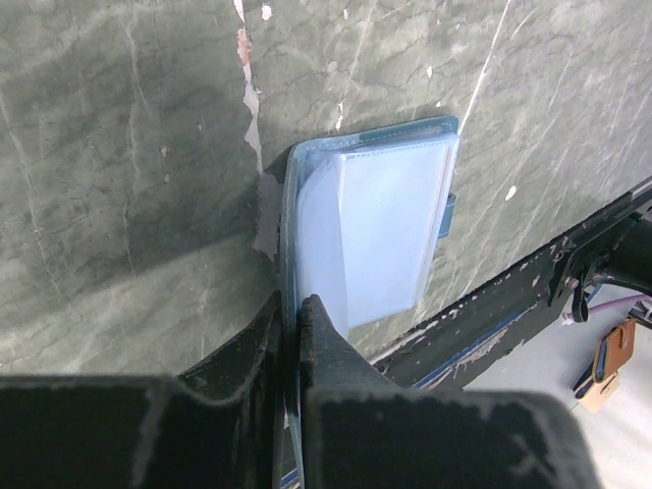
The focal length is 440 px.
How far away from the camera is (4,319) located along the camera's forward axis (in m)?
0.128

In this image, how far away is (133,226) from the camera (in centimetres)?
13.9

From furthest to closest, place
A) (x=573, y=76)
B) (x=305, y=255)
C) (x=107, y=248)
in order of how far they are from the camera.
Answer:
(x=573, y=76)
(x=305, y=255)
(x=107, y=248)

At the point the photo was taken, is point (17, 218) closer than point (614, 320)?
Yes

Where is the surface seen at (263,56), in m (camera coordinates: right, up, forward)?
(-0.020, 0.059, 0.138)

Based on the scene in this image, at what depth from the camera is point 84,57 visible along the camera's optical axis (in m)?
0.110

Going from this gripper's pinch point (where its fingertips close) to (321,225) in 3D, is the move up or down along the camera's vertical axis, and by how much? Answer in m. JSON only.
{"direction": "up", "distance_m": 0.026}

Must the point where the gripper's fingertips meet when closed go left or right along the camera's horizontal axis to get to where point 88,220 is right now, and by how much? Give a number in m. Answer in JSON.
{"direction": "left", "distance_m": 0.062}

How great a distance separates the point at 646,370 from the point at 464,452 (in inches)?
44.32

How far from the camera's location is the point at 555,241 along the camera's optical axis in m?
0.366

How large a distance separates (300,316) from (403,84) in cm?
11.1

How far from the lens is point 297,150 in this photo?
161 mm

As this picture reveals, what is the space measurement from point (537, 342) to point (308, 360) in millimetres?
446

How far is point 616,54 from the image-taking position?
27.8cm

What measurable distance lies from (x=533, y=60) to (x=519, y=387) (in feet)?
1.324

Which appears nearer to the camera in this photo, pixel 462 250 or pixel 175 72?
pixel 175 72

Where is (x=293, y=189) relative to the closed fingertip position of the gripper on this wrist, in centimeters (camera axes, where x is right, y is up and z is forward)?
(-0.2, 3.9, 1.5)

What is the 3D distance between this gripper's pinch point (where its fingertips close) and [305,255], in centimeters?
3.1

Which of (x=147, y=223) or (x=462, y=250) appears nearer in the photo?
(x=147, y=223)

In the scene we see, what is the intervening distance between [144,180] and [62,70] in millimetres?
37

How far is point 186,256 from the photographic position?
0.156 metres

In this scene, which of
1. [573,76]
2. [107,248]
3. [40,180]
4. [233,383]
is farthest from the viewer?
[573,76]

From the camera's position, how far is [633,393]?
907 mm

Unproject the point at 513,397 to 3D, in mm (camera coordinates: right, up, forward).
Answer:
(14, -12, 34)

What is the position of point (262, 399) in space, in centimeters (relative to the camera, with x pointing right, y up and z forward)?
(-0.9, -2.3, 6.4)

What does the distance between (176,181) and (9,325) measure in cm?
6.7

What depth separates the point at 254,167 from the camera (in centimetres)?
15.6
